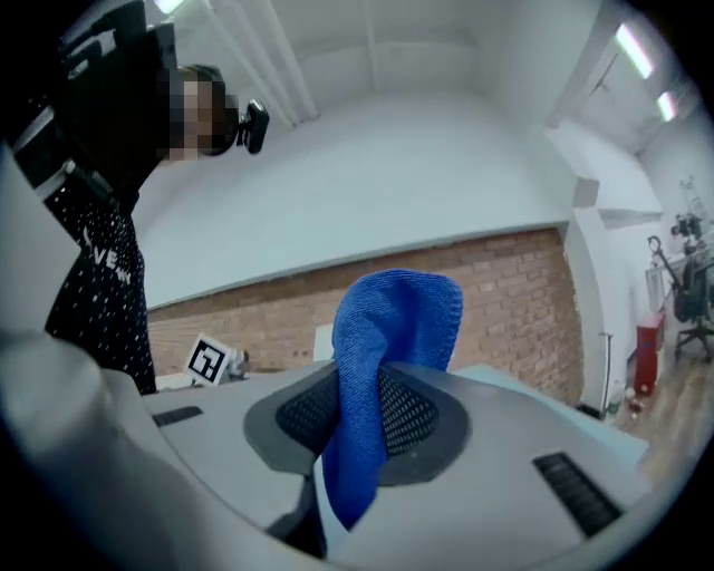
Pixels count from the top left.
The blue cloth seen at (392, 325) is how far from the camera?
10.3 centimeters
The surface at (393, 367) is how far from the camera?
9.2 centimeters
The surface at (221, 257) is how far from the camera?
100.9 centimeters
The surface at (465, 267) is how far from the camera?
86.5 centimeters
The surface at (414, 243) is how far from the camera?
82.5 centimeters
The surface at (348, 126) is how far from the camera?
106.1 centimeters
